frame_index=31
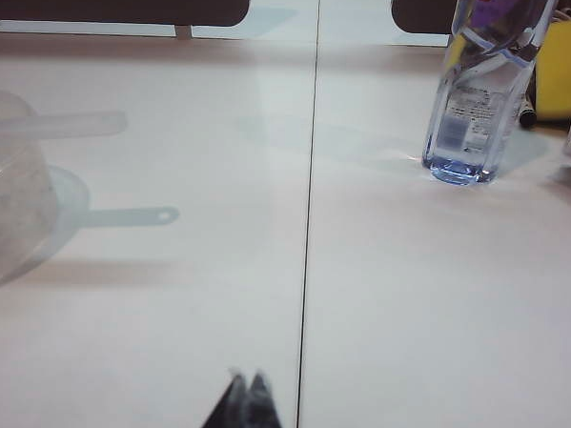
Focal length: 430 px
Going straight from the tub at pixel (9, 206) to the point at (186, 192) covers twelve centimetres.
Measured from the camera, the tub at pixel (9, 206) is twenty-seven centimetres away.
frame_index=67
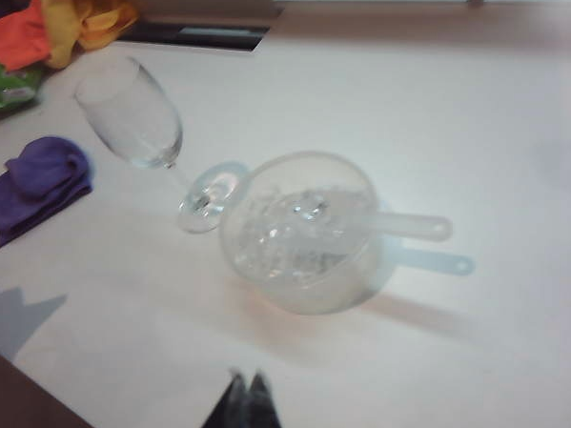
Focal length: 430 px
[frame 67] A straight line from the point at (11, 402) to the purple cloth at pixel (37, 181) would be thirty-one centimetres long.
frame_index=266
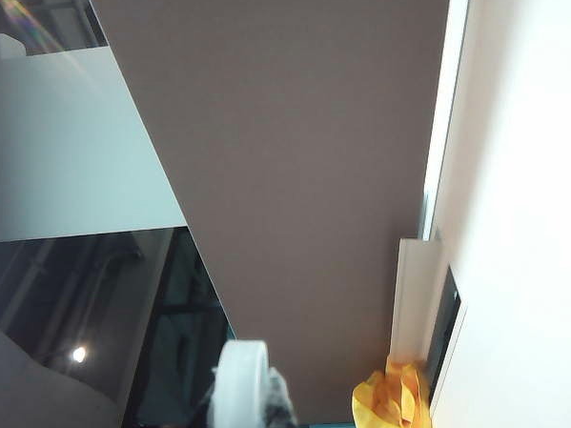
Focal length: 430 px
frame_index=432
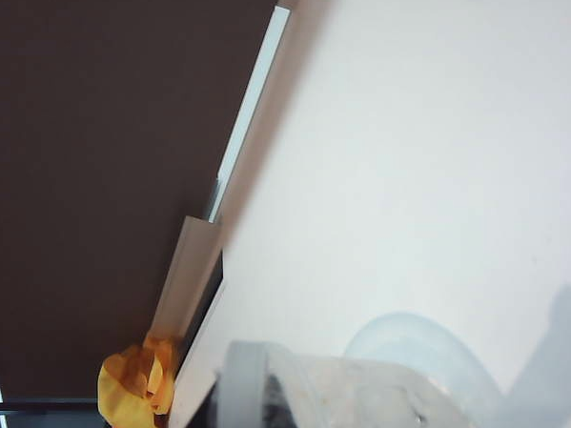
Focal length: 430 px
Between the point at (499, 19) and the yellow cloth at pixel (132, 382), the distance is eighty-seven centimetres.
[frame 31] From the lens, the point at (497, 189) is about thirty-six centimetres away.
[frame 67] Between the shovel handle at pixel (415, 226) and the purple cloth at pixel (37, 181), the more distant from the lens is the purple cloth.
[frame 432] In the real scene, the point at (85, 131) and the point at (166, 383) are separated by fifty centimetres, point to point.
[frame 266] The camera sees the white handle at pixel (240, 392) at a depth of eight centimetres.
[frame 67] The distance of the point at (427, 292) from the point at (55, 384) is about thirty-nine centimetres.
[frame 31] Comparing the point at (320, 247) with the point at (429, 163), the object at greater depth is the point at (429, 163).
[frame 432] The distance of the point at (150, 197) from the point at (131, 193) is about three centimetres.
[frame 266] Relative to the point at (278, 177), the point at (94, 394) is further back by two hundred thirty-three centimetres.
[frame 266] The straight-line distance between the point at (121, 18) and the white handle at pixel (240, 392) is thirty-nine centimetres.
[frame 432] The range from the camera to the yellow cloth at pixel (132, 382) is eighty-five centimetres.
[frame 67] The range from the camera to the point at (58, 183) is sixty-three centimetres.
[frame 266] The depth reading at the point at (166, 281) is three hundred ninety-four centimetres.
